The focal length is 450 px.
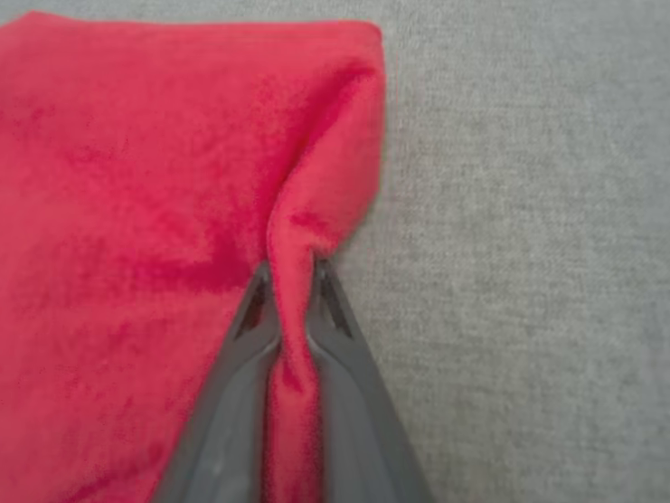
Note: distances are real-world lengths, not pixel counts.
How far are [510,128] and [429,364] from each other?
0.068 meters

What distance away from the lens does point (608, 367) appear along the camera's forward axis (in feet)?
0.299

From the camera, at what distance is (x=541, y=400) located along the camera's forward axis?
89mm

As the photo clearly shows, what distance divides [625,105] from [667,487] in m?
0.094

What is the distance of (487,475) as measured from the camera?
0.278 feet

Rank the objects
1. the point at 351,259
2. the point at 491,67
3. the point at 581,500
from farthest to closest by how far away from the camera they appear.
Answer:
the point at 491,67 → the point at 351,259 → the point at 581,500

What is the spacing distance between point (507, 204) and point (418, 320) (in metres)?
0.037

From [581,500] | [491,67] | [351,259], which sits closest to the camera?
[581,500]

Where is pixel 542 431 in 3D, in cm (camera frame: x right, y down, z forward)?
(3.9, 3.4, 8.7)

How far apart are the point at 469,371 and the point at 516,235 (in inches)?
1.33

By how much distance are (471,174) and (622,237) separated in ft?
0.119

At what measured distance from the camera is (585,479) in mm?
83

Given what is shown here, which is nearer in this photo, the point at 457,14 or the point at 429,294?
the point at 429,294

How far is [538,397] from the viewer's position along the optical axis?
0.090 meters

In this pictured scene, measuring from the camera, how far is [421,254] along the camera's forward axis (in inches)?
4.11

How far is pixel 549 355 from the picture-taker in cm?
9.3

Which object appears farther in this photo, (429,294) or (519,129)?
(519,129)

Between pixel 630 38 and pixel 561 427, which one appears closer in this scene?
pixel 561 427

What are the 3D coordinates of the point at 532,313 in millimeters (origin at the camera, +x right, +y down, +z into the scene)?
(41, 13, 97)

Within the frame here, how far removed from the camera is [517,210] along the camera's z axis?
0.356 ft

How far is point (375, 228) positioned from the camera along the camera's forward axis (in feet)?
0.355

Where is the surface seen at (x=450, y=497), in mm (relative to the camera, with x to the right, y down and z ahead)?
(21, 44, 84)

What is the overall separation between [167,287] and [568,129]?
0.109 metres
